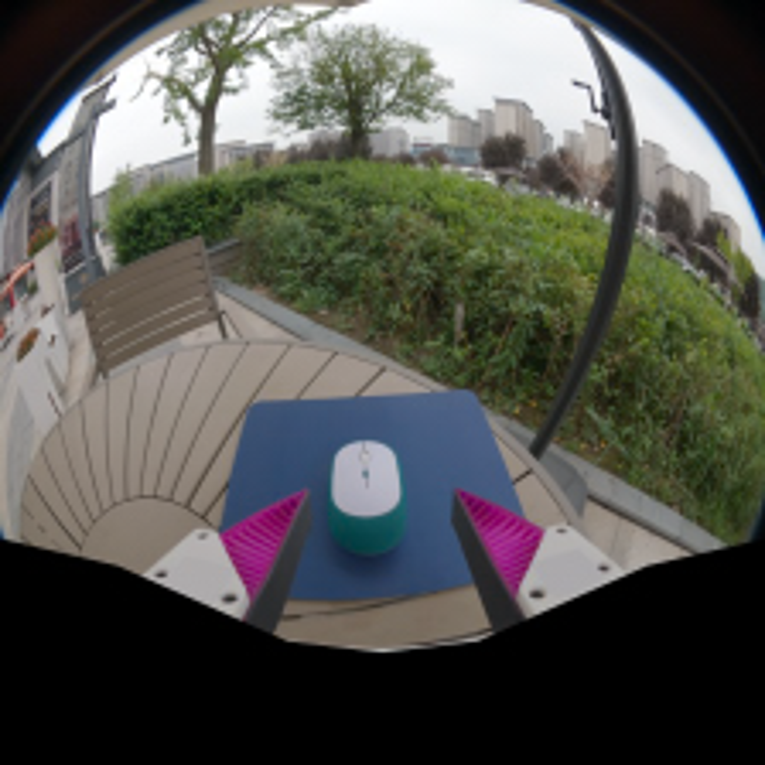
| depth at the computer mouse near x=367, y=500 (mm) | 185 |
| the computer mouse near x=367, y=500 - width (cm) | 5 |
